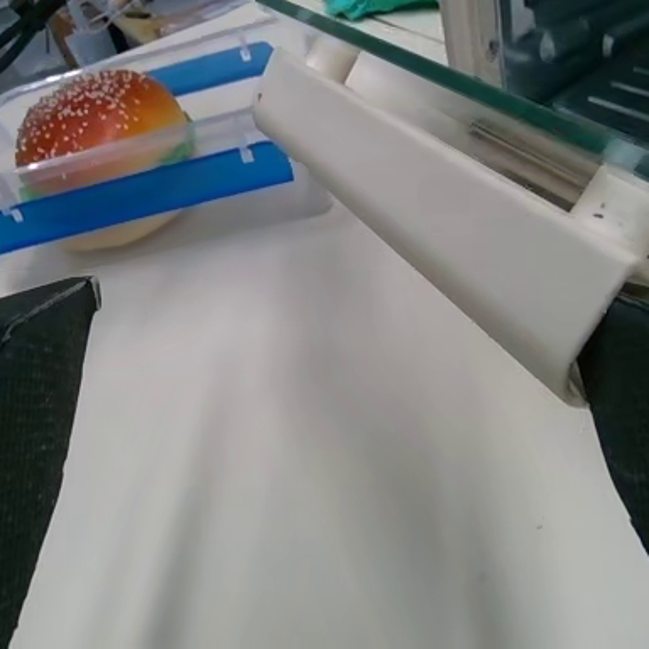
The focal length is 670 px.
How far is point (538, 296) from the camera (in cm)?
9.3
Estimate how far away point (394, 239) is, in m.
0.12
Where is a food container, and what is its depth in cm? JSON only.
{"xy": [213, 70], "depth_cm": 42.6}
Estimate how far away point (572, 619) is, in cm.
15.5
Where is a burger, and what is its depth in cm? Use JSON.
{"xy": [109, 107], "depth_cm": 33.2}
